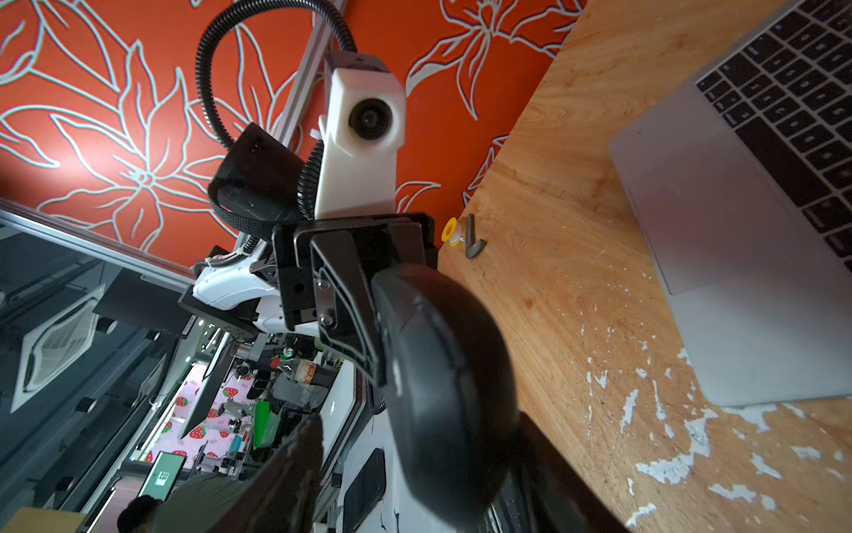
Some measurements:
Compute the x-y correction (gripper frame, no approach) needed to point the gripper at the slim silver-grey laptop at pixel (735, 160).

0.273 metres to the right, then 0.045 metres up

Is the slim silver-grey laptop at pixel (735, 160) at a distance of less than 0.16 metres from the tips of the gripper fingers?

no

